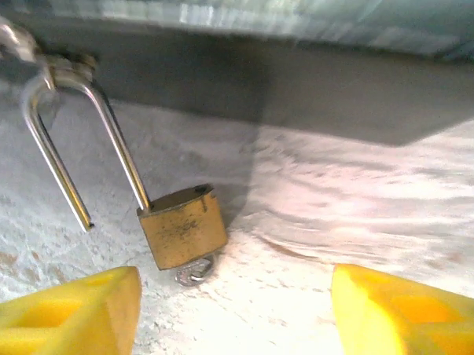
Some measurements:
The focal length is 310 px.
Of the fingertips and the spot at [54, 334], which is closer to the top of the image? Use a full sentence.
The fingertips are closer to the top edge than the spot at [54, 334].
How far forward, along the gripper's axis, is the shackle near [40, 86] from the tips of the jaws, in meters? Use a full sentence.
The remaining forward travel before the fingers are even with the shackle near [40, 86] is 0.019 m.
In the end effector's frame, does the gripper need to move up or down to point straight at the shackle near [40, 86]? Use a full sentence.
To aim directly at the shackle near [40, 86], the end effector must shift, in its own frame, up.
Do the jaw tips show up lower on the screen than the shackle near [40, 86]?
Yes.
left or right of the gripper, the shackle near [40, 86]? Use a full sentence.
To reach the shackle near [40, 86], the hand has to go left.
